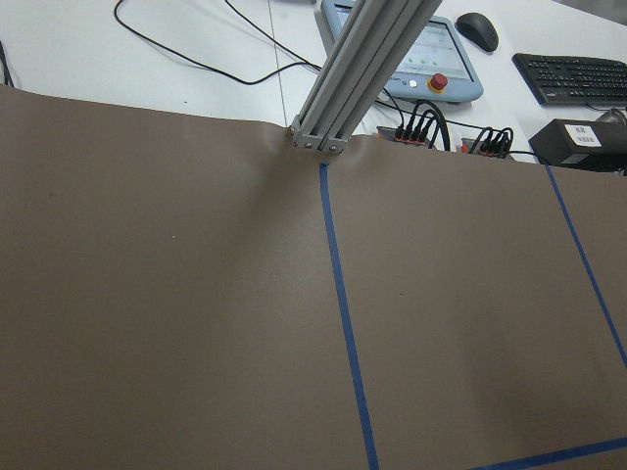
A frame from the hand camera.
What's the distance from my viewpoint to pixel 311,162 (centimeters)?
54.5 cm

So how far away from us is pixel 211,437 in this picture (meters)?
0.376 m

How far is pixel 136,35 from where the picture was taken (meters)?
0.678 m

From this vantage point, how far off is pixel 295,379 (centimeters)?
42.3 cm

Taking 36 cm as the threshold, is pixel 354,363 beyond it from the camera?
Yes

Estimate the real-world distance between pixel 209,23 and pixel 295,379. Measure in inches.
23.6 in

